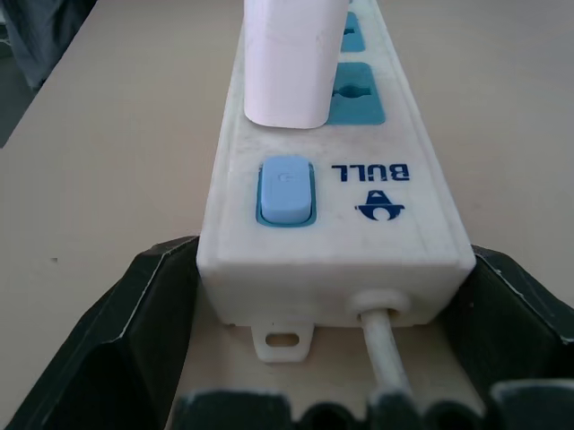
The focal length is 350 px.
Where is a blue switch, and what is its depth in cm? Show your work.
Position in the image: (285, 193)
Opposite edges: (258, 190), (313, 190)
Apparent span = 313 - 258 = 55 px
Physical span: about 1.2 cm
Depth = focal length * physical span / apparent span = 350 * 1.2 / 55 = 7.6 cm
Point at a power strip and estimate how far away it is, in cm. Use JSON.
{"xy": [383, 245], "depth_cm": 7.2}
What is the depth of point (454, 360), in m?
0.09
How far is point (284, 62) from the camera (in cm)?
8.3
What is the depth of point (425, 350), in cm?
8.9
